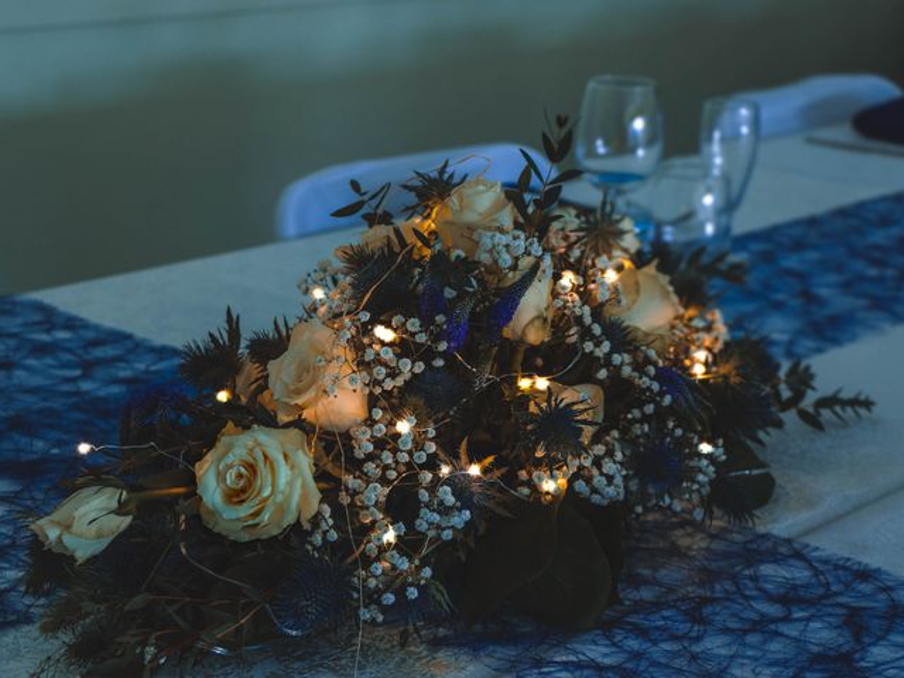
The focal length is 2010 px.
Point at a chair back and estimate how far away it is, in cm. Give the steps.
Pixel: (393, 170)
Edges: (277, 212), (540, 153)
Apparent size = sqrt((540 - 277)^2 + (212 - 153)^2) = 270 px
True size ≈ 27.9 cm
Depth = focal length * true size / apparent size = 2010 * 27.9 / 270 = 207.7 cm
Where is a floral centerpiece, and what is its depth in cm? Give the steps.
Pixel: (423, 434)
Edges: (27, 581), (750, 338)
Apparent size = sqrt((750 - 27)^2 + (581 - 338)^2) = 763 px
True size ≈ 46.5 cm
Depth = focal length * true size / apparent size = 2010 * 46.5 / 763 = 122.5 cm
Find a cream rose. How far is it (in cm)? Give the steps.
Pixel: (256, 482)
Edges: (201, 504), (312, 462)
Apparent size = sqrt((312 - 201)^2 + (504 - 462)^2) = 119 px
True size ≈ 6.9 cm
Depth = focal length * true size / apparent size = 2010 * 6.9 / 119 = 116.5 cm
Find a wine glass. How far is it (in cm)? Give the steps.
Pixel: (619, 132)
Edges: (616, 197), (622, 76)
Apparent size = sqrt((622 - 616)^2 + (197 - 76)^2) = 121 px
True size ≈ 11.2 cm
Depth = focal length * true size / apparent size = 2010 * 11.2 / 121 = 186.0 cm
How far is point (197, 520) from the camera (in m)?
1.18
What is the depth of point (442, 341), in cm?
122.3
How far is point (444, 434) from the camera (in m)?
1.24
